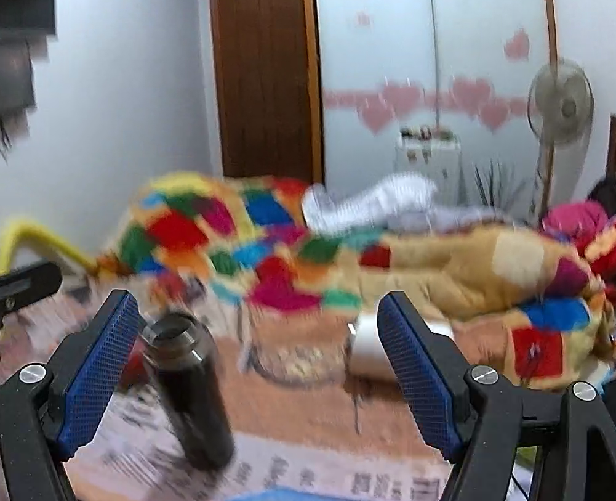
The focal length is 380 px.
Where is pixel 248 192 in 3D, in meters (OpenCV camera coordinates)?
(-0.210, -0.203, 1.321)

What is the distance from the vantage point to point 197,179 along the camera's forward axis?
1263mm

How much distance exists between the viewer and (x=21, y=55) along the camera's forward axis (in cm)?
102.6

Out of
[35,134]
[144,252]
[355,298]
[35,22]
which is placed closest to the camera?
[355,298]

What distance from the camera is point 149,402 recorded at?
0.48 metres

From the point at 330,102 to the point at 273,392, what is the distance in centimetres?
202.6

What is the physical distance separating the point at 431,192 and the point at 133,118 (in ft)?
5.70

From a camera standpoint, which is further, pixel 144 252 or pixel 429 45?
pixel 429 45

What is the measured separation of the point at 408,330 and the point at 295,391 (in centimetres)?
43.4

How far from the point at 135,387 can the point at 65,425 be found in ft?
1.65

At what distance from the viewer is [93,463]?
1.212ft

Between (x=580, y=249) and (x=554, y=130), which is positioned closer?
(x=580, y=249)

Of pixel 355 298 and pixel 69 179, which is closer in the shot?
pixel 355 298

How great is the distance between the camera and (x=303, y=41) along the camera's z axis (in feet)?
8.46

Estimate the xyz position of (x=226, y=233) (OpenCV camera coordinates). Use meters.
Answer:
(-0.241, -0.050, 1.106)

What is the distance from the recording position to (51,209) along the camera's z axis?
56.44 inches

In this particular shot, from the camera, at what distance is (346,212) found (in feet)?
4.00

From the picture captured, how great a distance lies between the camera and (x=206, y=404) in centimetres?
33.9

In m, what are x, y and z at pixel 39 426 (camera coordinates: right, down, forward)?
(-0.056, 0.042, 0.062)

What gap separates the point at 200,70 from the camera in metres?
2.74

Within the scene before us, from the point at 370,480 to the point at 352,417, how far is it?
0.10m

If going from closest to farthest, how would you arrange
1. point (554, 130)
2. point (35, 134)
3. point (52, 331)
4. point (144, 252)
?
point (52, 331), point (144, 252), point (35, 134), point (554, 130)

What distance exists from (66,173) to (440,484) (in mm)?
1829
